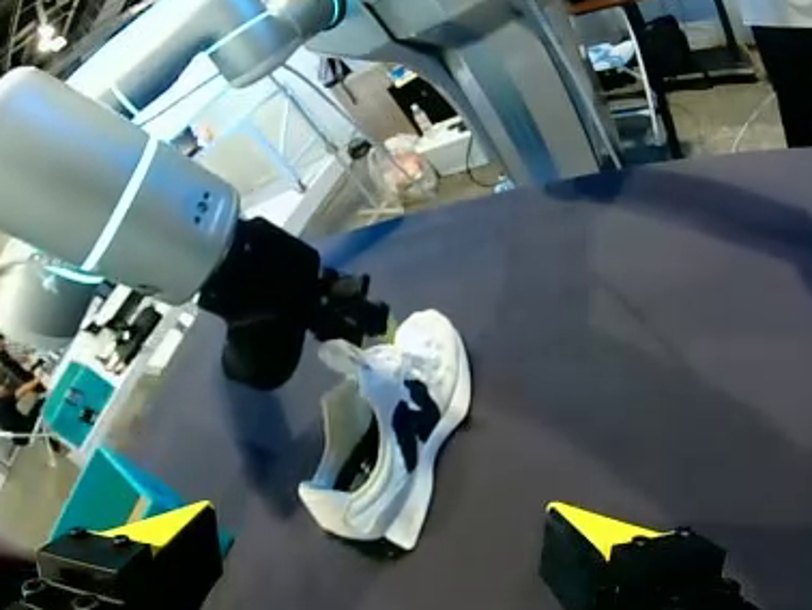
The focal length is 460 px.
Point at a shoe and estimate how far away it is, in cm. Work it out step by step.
Pixel: (402, 398)
Edge pixels: (323, 416), (449, 435)
Size in pixels = sqrt((449 - 323)^2 + (435 - 416)^2) = 127 px
Actual size ≈ 13.2 cm
Depth = focal length * actual size / size in pixels = 460 * 13.2 / 127 = 47.8 cm
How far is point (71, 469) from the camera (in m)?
3.351
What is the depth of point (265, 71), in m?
0.604
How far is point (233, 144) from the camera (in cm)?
384.7
